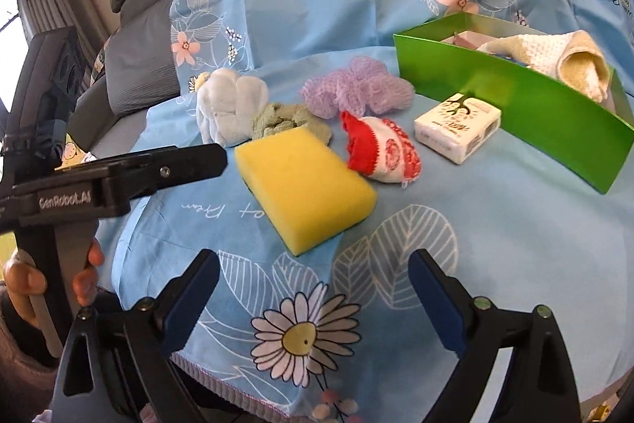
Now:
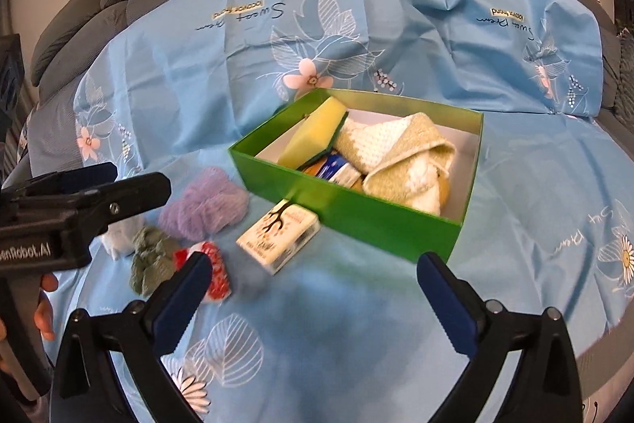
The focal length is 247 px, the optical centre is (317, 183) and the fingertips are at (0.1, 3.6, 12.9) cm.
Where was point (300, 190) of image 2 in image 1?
[476, 86]
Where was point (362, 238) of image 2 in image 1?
[538, 146]
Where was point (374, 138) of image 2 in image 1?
[543, 52]
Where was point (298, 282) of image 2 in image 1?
[491, 171]
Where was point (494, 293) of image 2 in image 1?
out of view
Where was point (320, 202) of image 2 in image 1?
[501, 98]
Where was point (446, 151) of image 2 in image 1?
[602, 75]
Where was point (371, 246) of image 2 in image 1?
[547, 156]
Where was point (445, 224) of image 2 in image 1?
[625, 133]
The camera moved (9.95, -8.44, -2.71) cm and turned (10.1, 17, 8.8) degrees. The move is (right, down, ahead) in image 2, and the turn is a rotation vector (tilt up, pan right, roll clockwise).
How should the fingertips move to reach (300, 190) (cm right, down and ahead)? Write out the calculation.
In image 1: (476, 86)
Lens distortion: too large to triangulate
Estimated depth ≈ 24.5 cm
Right of the camera = (x - centre x) × depth / focal length = (300 - 317) × 24.5 / 247 = -1.7 cm
Down from the camera = (y - centre y) × depth / focal length = (190 - 183) × 24.5 / 247 = 0.7 cm
Offset = (right, down, depth) - fingertips = (-1.7, 0.7, 24.5) - (0.1, 3.6, 12.9) = (-1.8, -2.9, 11.6) cm
Between the fingers? no
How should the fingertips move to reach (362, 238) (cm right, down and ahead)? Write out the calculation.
In image 1: (538, 146)
Lens distortion: too large to triangulate
Estimated depth ≈ 23.4 cm
Right of the camera ≈ 4.4 cm
Down from the camera ≈ 5.4 cm
Offset = (right, down, depth) - fingertips = (4.4, 5.4, 23.4) - (0.1, 3.6, 12.9) = (4.3, 1.8, 10.5) cm
Between the fingers? no
